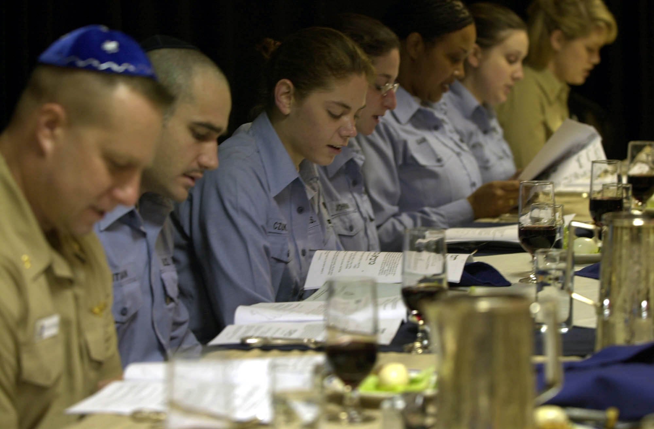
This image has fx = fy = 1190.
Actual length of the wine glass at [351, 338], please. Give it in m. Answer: 0.20 metres
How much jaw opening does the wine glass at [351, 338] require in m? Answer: 0.07 metres
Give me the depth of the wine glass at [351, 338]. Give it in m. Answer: 1.64 metres
